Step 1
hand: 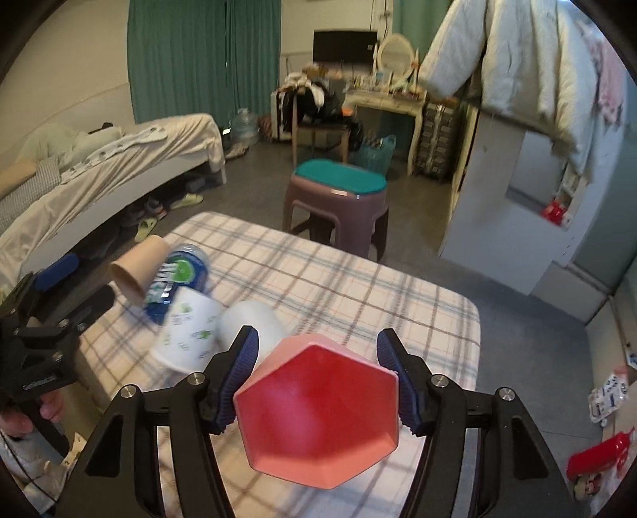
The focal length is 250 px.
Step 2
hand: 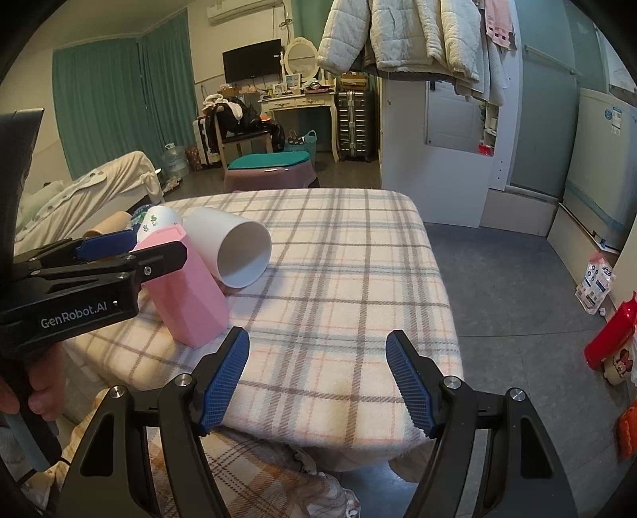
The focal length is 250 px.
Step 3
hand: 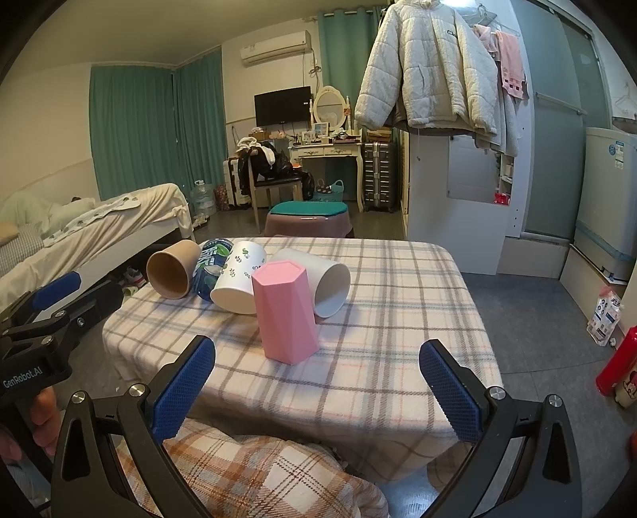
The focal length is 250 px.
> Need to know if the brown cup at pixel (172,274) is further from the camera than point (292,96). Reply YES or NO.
NO
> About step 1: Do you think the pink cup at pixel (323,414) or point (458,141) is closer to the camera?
The pink cup at pixel (323,414) is nearer.
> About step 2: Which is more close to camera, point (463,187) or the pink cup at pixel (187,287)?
The pink cup at pixel (187,287) is nearer.
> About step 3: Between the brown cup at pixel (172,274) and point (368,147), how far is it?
About 219.9 cm.
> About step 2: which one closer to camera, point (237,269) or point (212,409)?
That's point (212,409).
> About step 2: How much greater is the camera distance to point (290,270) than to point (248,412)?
The gap is 11.8 cm.
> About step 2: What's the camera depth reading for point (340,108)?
About 189.1 cm from the camera.
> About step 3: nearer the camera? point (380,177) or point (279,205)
Point (279,205) is closest.
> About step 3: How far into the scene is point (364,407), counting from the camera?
I'd estimate 19.1 cm.
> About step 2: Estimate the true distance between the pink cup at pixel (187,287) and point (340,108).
About 227.9 cm, straight-line.
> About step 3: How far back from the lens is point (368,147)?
211.6 cm or so.
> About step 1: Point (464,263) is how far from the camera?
Its depth is about 112.3 cm.
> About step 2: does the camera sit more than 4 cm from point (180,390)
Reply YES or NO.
YES
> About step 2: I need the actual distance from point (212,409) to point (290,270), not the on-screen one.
Approximately 20.6 cm.
